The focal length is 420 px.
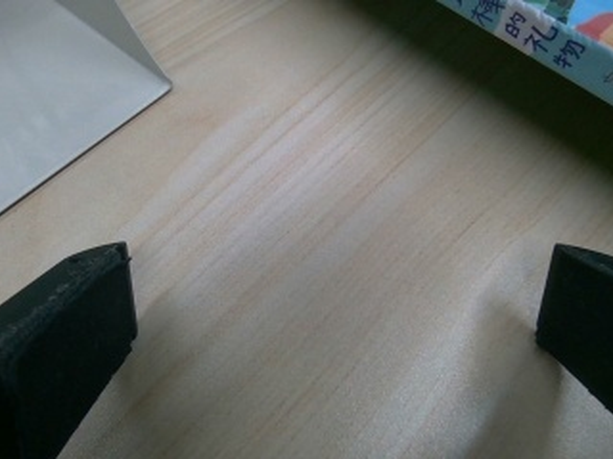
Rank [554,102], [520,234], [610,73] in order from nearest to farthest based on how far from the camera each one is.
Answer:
[610,73]
[520,234]
[554,102]

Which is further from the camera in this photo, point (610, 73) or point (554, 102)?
point (554, 102)

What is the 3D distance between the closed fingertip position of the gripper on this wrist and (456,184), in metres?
0.040

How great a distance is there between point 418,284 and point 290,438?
1.82 inches

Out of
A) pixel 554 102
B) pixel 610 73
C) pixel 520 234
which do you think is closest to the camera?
pixel 610 73

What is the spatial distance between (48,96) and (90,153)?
0.089 ft

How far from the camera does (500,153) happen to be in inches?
4.75

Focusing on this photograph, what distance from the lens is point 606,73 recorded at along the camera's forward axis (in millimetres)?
88

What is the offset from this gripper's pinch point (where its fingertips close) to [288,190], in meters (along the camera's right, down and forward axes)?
(-0.012, -0.018, 0.000)

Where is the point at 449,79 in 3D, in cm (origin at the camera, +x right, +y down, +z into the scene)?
(4.6, -4.8, 13.4)

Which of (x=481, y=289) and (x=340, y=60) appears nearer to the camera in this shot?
(x=481, y=289)

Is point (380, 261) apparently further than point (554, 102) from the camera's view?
No

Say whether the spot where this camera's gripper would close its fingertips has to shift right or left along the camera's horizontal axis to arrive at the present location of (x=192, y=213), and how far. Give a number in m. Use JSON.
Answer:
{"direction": "left", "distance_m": 0.038}

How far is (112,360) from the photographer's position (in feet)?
0.246

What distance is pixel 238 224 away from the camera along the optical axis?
10.9 cm

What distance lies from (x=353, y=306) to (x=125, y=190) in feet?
0.226

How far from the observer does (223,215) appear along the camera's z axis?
0.362 feet

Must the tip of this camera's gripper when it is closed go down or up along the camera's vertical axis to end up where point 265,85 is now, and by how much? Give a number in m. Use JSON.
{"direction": "up", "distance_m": 0.053}

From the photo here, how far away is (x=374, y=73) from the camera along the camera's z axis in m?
0.135

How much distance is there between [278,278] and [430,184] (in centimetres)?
4.9

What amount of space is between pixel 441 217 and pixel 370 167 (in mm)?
24

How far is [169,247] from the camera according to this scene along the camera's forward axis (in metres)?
0.106

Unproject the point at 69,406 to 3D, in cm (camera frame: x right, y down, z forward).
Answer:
(-3.7, 2.7, 6.3)

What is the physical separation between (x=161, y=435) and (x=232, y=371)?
19 mm

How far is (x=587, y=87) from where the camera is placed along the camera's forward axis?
3.65 inches

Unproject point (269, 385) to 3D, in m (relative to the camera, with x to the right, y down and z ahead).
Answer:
(-0.008, 0.034, 0.091)

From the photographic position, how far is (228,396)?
0.295 feet
